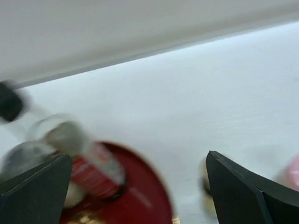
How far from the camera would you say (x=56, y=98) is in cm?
54.0

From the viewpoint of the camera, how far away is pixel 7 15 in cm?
47.4

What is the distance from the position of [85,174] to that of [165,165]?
15.0 cm

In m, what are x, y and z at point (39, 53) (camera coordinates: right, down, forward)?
(-0.253, -0.133, 0.559)

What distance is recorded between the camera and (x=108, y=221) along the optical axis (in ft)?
1.186

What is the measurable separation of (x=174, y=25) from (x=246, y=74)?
18.1 cm

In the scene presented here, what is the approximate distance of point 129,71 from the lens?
1.739 ft

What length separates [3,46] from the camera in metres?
0.533

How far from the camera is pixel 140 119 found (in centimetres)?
45.5

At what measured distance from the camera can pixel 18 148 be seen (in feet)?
1.019

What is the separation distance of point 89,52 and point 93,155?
0.347 m

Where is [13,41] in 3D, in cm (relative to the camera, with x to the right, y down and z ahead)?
(-29.2, -15.1, 52.4)

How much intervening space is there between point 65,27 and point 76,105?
0.162 metres

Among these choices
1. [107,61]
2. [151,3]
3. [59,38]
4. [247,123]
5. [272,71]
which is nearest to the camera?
[247,123]

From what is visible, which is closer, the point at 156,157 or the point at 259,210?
the point at 259,210

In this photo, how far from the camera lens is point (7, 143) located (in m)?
0.505

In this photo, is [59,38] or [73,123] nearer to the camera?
[73,123]

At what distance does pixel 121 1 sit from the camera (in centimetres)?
46.6

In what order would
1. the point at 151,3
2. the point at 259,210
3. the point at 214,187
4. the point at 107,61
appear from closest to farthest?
the point at 259,210
the point at 214,187
the point at 151,3
the point at 107,61

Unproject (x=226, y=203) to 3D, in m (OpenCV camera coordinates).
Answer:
(0.036, 0.042, 0.110)

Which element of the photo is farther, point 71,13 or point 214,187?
point 71,13

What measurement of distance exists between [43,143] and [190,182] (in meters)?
0.223

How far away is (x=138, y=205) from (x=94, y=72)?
319mm
